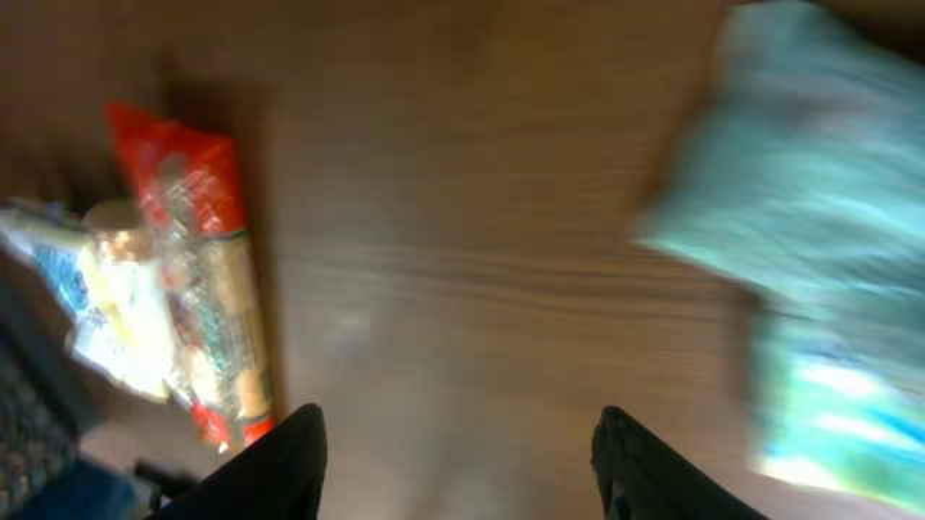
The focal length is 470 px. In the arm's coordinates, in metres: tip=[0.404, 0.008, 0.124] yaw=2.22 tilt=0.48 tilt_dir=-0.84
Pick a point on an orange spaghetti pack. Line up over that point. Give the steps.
Orange spaghetti pack: pixel (178, 159)
Where the gripper would land: (603, 215)
Gap right in the picture ~ -0.232 m
Gap up in the picture ~ 0.003 m
Picture right, in the arm's axes = (cos(yaw), sin(yaw)) = (cos(2.22), sin(2.22)) = (-0.605, 0.797)
Picture up, in the arm's axes = (-sin(yaw), cos(yaw)) = (-0.797, -0.605)
Move = gap right * picture right + gap up * picture up = -0.232 * (-0.605, 0.797) + 0.003 * (-0.797, -0.605) = (0.138, -0.187) m
New position = tip + move = (0.404, 0.008) + (0.138, -0.187) = (0.542, -0.179) m
Length of the move = sqrt(0.138**2 + (-0.187)**2) = 0.232 m
Lined up before moving (within 0.02 m)? 0.232 >= 0.02, so no
